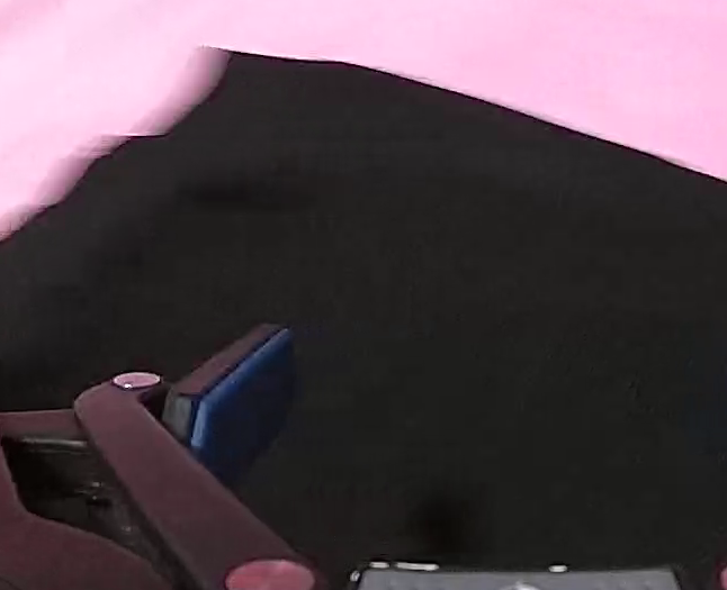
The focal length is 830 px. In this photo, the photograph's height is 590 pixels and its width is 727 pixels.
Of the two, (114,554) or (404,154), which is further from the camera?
(404,154)

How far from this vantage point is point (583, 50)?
308mm

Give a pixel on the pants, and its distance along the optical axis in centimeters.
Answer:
[555, 256], 24.3 centimeters

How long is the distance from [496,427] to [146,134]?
19.7 centimetres

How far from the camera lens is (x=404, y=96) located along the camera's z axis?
0.307 metres

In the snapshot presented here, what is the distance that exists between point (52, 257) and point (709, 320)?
21.7 cm

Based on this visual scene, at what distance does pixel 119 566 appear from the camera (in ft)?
0.213

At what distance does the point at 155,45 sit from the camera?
38.0 centimetres

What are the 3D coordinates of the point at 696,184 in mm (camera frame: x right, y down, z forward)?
(103, -33, 246)

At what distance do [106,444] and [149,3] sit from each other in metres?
0.367

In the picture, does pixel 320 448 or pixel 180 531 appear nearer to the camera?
pixel 180 531

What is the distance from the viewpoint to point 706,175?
248 mm

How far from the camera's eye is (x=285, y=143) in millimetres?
303

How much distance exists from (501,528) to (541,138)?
0.138 metres

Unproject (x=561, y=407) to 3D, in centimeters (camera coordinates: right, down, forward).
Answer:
(5.0, 3.0, 21.2)

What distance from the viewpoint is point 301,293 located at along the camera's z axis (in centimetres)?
25.9

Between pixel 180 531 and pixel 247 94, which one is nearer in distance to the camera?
pixel 180 531

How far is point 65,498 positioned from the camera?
0.090m
